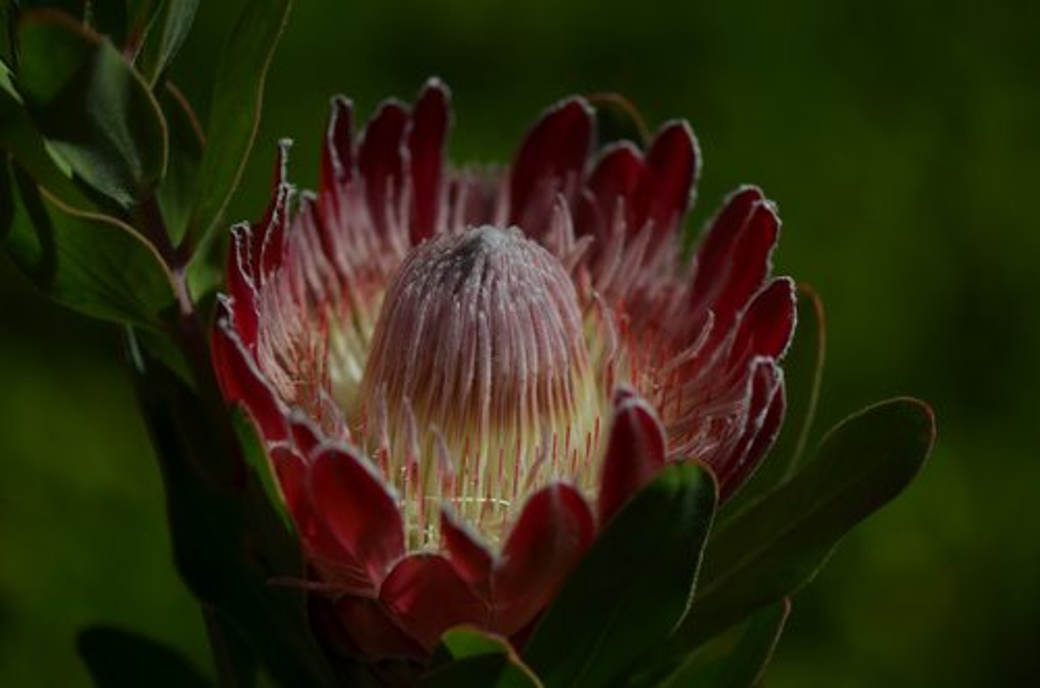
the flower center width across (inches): 1.8
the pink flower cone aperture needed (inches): 4.3
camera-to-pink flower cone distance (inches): 20.2
